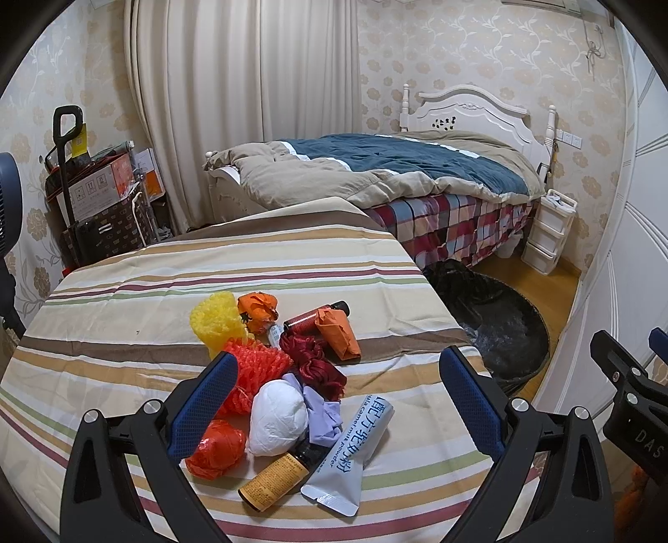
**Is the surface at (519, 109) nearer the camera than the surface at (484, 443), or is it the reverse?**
Between the surface at (484, 443) and the surface at (519, 109), the nearer to the camera turns out to be the surface at (484, 443).

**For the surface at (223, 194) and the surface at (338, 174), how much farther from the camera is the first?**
Taking the surface at (338, 174) as the reference, the surface at (223, 194) is farther away by 75 centimetres.

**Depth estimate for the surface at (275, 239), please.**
From the viewpoint of this photo, the surface at (275, 239) is 43 centimetres away.

